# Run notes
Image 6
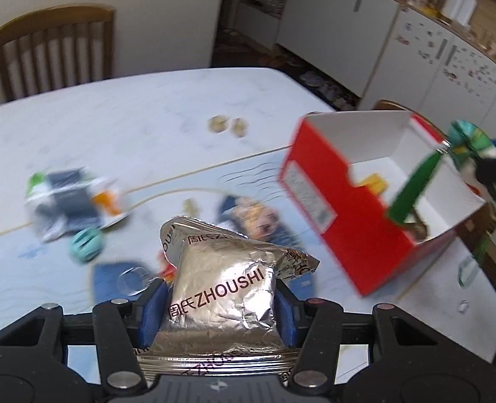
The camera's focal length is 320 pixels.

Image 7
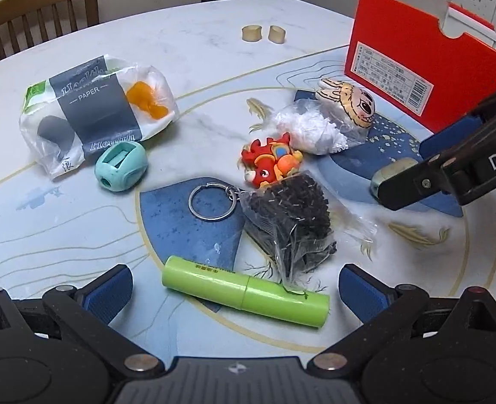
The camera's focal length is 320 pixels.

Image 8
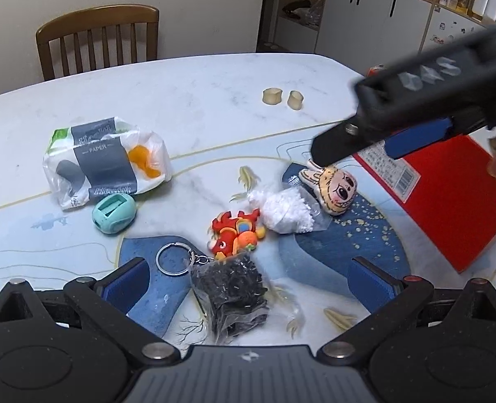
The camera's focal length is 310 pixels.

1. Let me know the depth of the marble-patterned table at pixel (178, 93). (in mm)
Roughly 419mm.
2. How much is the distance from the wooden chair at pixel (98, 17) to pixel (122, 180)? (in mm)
Roughly 930mm.
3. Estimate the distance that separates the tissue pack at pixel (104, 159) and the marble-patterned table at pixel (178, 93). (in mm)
Roughly 218mm.
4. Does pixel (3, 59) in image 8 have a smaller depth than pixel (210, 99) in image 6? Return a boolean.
False
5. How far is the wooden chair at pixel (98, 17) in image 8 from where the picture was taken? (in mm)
Roughly 826mm.
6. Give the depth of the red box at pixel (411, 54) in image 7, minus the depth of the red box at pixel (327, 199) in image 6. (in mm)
-113mm.
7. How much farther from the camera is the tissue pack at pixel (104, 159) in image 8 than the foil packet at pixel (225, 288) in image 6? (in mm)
114mm.
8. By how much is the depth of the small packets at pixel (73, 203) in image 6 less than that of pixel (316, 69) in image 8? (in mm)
264mm.
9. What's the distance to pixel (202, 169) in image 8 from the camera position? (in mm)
Roughly 305mm.
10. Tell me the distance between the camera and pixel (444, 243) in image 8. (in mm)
Roughly 251mm.
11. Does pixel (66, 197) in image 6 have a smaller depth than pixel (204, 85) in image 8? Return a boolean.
True
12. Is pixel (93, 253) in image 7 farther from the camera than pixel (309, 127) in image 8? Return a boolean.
False
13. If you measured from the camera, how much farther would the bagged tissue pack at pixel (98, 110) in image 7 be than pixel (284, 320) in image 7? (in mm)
Roughly 48mm.
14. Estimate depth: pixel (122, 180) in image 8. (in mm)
Roughly 252mm.
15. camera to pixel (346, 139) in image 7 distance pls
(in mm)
Roughly 240mm.
